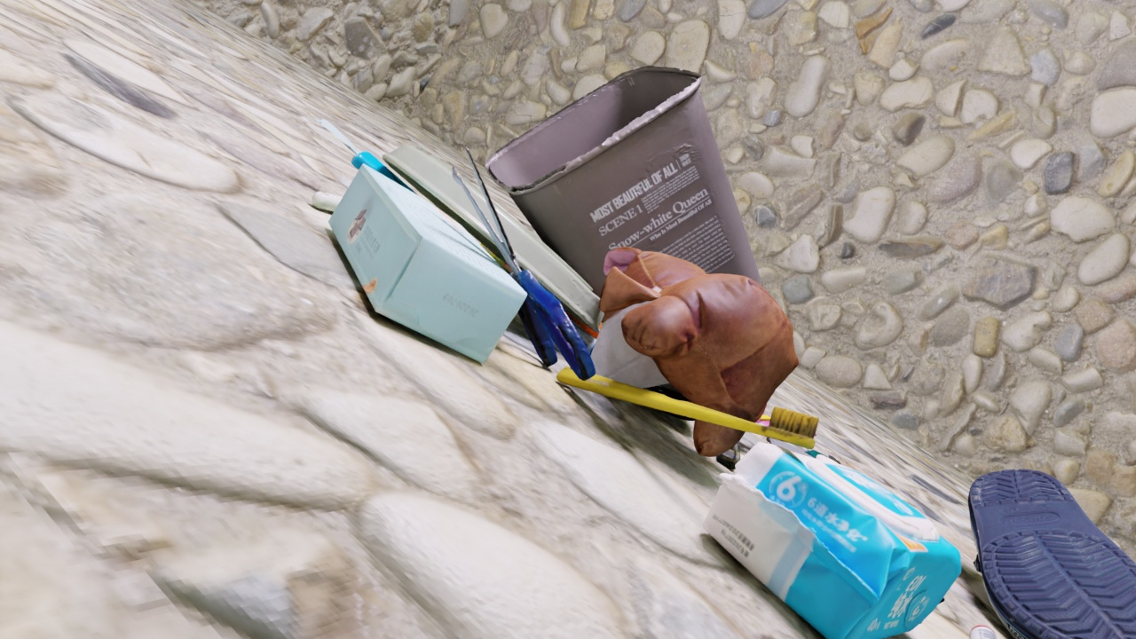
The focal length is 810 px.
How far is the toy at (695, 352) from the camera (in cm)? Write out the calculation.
Edges: (604, 258), (772, 394)
True size across the line of sight ≈ 15.2 cm
Size in pixels = sqrt((772 - 604)^2 + (394 - 258)^2) = 216 px
Distance = focal length * true size / size in pixels = 810 * 15.2 / 216 = 57.0 cm
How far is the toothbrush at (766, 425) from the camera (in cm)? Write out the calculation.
Edges: (561, 369), (815, 433)
True size across the line of sight ≈ 14.9 cm
Size in pixels = sqrt((815 - 561)^2 + (433 - 369)^2) = 262 px
Distance = focal length * true size / size in pixels = 810 * 14.9 / 262 = 46.1 cm
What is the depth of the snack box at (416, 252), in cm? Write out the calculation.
Edges: (333, 210), (508, 327)
True size across the line of sight ≈ 13.2 cm
Size in pixels = sqrt((508 - 333)^2 + (327 - 210)^2) = 211 px
Distance = focal length * true size / size in pixels = 810 * 13.2 / 211 = 50.7 cm
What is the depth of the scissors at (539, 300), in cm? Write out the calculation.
Edges: (470, 157), (580, 378)
True size across the line of sight ≈ 15.1 cm
Size in pixels = sqrt((580 - 470)^2 + (378 - 157)^2) = 247 px
Distance = focal length * true size / size in pixels = 810 * 15.1 / 247 = 49.5 cm
